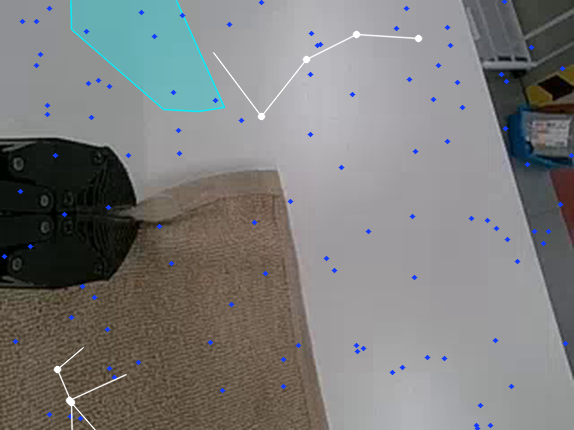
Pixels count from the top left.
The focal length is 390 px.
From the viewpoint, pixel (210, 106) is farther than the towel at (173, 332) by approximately 1.4 in.
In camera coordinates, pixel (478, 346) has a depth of 12.0 in.
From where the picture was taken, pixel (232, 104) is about 9.8 in away.
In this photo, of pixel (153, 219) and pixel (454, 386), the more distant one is pixel (454, 386).
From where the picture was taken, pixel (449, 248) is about 12.2 in away.
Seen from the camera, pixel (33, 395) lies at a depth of 6.9 in.
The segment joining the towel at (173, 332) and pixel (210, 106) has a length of 5.4 in.
